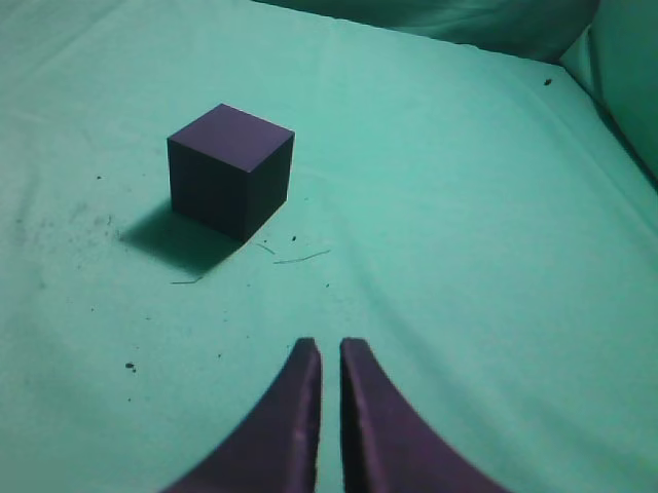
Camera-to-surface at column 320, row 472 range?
0.214 m.

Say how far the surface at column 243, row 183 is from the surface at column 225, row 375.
0.100 m.

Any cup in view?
No.

